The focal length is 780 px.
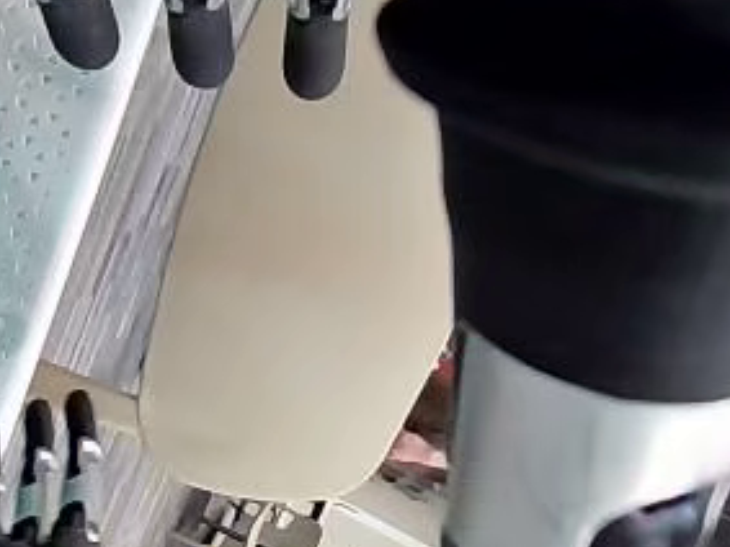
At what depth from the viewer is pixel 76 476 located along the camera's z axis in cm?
33.4

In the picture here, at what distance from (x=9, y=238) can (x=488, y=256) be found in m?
0.356

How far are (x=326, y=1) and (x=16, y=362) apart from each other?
33.1 centimetres

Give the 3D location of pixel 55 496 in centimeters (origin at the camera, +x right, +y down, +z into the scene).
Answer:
(-12.6, 9.0, 30.5)

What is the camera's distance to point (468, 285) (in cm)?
8.8

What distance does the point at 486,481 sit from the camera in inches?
3.88

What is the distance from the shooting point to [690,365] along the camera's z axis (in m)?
0.078

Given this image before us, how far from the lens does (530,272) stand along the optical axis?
7.6cm

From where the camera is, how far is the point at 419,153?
44.1 centimetres

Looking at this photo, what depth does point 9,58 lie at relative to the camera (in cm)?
33.7

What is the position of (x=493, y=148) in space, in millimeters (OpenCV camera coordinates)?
(11, -11, 71)

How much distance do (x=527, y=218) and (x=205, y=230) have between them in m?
0.397

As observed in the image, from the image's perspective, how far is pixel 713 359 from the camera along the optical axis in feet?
0.255

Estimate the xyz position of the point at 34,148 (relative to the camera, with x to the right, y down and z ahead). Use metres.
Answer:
(-0.165, -0.062, 0.367)

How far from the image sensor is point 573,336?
0.078 m
